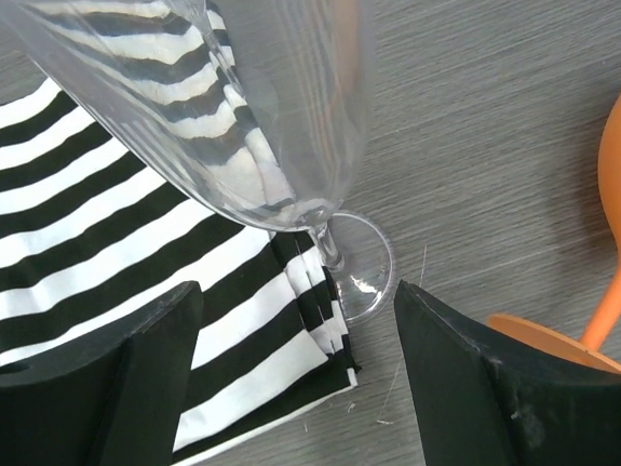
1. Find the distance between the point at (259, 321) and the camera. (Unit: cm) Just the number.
22.4
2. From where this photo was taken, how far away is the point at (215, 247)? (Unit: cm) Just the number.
24.7
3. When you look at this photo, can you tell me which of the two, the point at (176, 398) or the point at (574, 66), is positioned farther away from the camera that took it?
point at (574, 66)
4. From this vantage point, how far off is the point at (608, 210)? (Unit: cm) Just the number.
19.2
